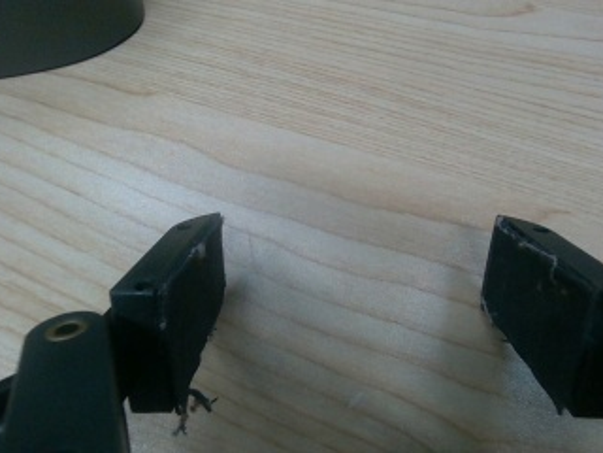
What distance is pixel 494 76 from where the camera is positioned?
0.186 metres

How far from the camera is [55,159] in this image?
177mm

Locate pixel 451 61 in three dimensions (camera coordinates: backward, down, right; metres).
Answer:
(-0.193, -0.079, 0.072)

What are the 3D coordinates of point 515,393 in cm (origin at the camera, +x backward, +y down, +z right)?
(-12.5, 5.2, 6.7)

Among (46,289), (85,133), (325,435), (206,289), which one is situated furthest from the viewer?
(85,133)

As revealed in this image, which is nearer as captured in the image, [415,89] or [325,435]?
[325,435]

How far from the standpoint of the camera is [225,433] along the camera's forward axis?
0.125 meters

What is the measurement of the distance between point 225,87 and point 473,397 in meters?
0.162

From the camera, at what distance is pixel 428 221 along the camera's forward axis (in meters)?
0.153

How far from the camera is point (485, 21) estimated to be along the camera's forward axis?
0.204 m

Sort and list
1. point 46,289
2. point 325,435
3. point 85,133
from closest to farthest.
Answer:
point 325,435 → point 46,289 → point 85,133

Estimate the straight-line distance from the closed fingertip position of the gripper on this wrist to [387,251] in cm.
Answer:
4.1

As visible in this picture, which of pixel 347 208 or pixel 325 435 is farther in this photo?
pixel 347 208

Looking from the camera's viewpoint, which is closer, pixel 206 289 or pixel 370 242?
pixel 206 289

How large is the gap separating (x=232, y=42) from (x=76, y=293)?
138 millimetres

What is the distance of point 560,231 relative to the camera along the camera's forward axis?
0.148 m

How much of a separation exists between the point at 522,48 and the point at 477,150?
0.226 ft

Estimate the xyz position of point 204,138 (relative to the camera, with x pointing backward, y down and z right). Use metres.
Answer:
(-0.178, -0.038, -0.042)

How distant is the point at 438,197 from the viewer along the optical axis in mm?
158

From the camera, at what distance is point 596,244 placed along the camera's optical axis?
14.5 centimetres

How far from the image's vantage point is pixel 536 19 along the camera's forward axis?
0.202m

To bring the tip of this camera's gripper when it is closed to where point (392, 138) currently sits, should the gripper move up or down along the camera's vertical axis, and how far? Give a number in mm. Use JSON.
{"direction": "up", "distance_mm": 44}

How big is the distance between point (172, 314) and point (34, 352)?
0.070 ft

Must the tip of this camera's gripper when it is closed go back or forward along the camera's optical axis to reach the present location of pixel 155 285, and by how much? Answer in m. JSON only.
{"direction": "back", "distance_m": 0.040}

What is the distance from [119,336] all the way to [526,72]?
20.0cm

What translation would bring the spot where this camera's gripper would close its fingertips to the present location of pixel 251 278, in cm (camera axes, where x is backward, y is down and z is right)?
(-3.4, 1.2, -3.0)
